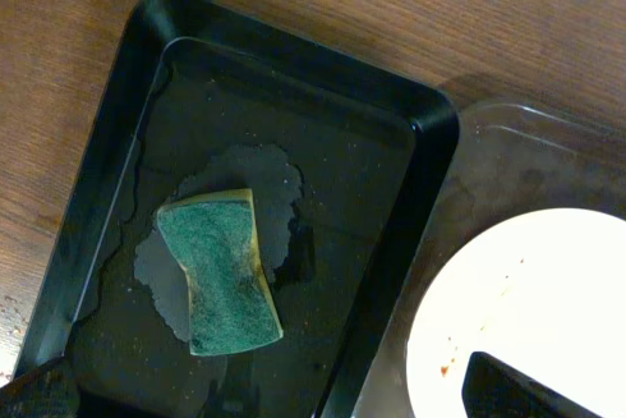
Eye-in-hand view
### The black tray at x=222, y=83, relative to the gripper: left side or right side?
left

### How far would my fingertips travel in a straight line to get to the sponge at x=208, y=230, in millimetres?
149

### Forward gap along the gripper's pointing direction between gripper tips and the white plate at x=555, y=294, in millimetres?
156

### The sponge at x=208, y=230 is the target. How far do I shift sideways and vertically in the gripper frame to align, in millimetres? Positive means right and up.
-36, -31

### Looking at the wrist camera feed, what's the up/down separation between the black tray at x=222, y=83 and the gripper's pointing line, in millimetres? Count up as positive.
+41

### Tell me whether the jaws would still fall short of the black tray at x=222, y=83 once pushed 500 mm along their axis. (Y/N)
N

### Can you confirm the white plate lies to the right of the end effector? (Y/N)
Y

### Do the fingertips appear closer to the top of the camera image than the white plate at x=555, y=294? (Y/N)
N

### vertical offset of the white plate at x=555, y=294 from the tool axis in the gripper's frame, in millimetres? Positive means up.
-86

